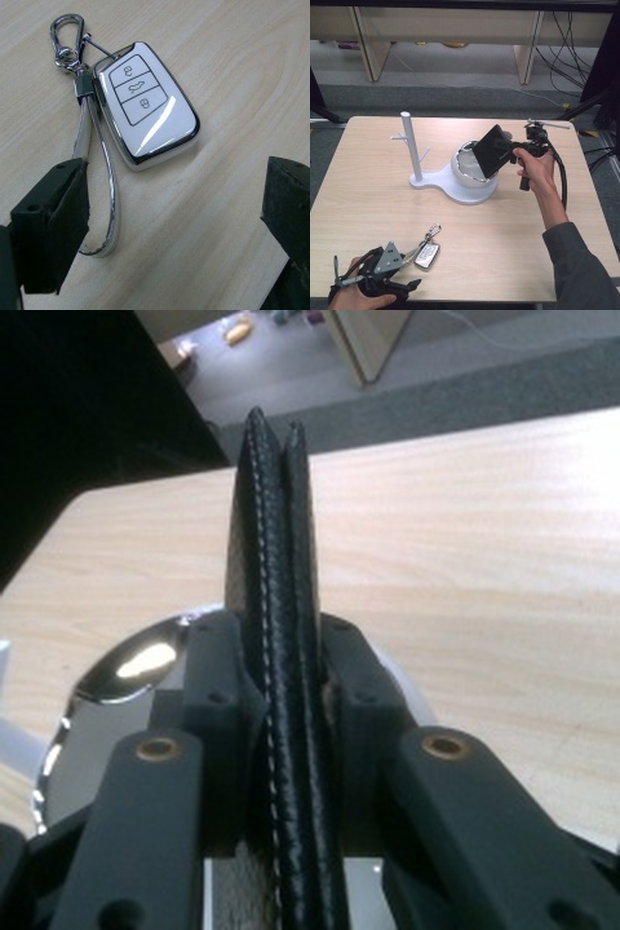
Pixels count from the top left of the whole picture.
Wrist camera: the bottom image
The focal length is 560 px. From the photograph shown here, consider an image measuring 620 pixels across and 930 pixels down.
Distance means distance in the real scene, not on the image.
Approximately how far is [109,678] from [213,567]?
8.54 inches

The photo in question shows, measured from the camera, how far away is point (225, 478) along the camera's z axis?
449 mm

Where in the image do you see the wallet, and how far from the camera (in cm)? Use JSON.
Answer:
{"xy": [278, 569], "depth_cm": 10.1}

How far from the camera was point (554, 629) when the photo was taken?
0.257 metres

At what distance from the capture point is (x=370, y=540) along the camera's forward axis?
336mm

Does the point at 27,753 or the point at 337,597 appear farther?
the point at 337,597

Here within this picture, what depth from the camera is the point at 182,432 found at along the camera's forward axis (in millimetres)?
1336

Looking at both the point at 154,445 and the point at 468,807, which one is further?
the point at 154,445

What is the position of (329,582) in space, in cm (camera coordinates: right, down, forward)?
(1.0, -2.2, 33.1)

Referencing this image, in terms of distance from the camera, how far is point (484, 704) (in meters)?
0.250

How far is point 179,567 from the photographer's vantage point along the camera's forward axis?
40.1 centimetres

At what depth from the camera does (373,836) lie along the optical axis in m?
0.082

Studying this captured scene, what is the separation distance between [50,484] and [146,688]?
3.316 feet

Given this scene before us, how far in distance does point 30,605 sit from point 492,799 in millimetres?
489

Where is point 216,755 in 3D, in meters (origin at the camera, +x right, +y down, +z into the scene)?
(-0.013, 0.019, 0.078)

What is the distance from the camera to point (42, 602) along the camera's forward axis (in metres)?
0.465

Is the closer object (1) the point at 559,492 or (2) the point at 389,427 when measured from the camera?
(1) the point at 559,492

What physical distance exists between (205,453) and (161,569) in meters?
1.086
